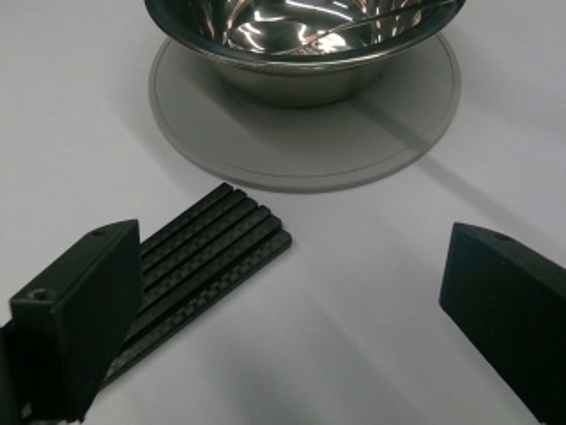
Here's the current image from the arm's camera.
1. From this vantage point, how far off is the spot at 186,199 in inches? Digits only.
6.5
2. What's the distance from my viewpoint to the spot at 496,158 in inches? Digits only.
6.9
3. Which object has the greater depth, the spot at 22,80 or the spot at 177,170?
spot at 22,80
4. camera to the spot at 405,275 distance pls
[inches] Digits only.
5.8
5. Which is closer: the spot at 4,144, the spot at 374,344?
spot at 374,344
6. In three-dimensional space, how far apart are the spot at 186,199 and the spot at 374,344 in inches? Digits only.
3.7
